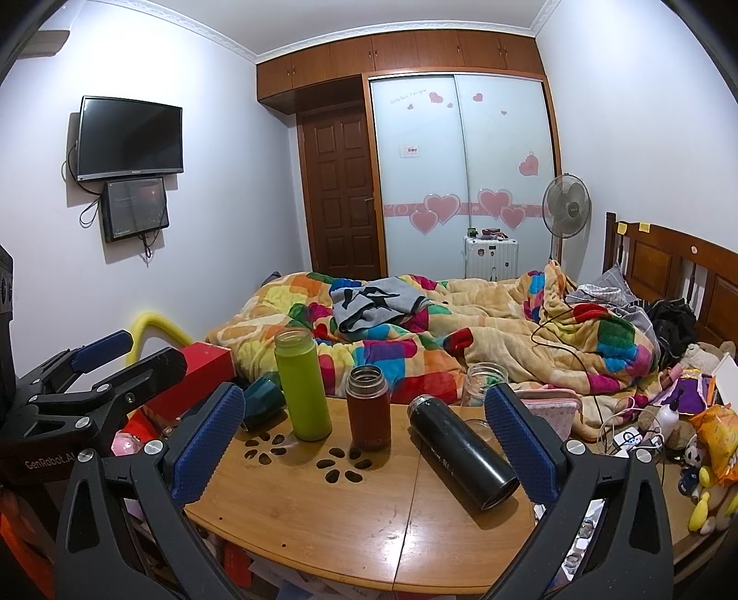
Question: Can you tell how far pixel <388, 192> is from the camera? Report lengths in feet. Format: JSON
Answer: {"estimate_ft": 7.2}

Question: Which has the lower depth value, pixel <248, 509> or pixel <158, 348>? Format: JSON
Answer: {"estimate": "pixel <248, 509>"}

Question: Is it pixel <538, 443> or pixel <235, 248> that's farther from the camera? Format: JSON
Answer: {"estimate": "pixel <235, 248>"}

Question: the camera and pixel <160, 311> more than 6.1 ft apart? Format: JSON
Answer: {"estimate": false}

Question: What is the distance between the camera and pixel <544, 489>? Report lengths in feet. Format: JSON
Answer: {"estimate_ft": 0.2}

